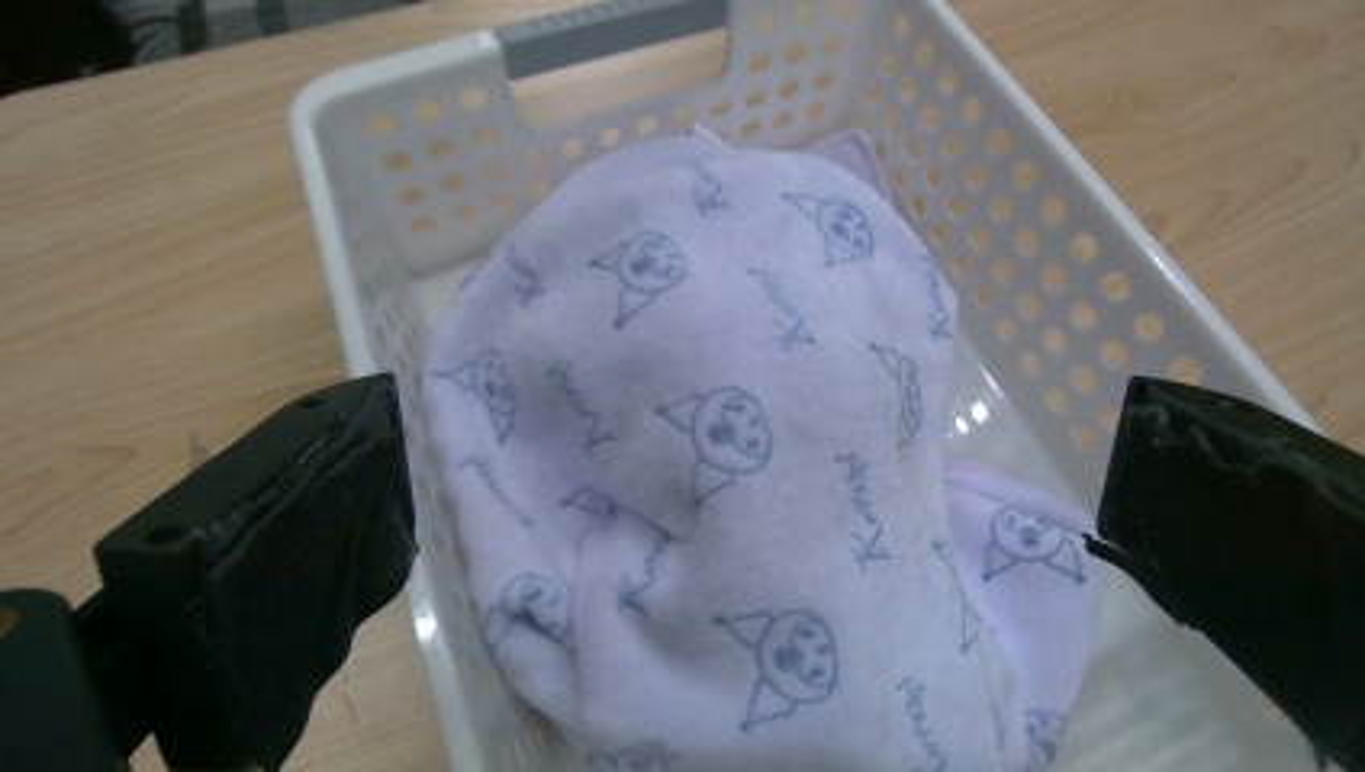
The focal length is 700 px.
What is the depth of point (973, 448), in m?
0.25
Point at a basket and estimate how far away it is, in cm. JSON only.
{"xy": [429, 159], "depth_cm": 23.3}
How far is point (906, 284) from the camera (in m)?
0.20
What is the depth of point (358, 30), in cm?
33.7
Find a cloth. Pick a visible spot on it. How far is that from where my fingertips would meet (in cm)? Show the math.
Where the fingertips would meet: pixel (745, 398), depth ≈ 11.2 cm
Cloth: pixel (690, 384), depth ≈ 16.7 cm
Ahead = object depth − fingertip depth = 16.7 − 11.2 = 5.5 cm
Right of the fingertips ≈ -0.8 cm
Down from the fingertips ≈ -0.2 cm
Distance = √(ahead² + right² + down²) = √(5.5² + (-0.8)² + (-0.2)²) = 5.6 cm
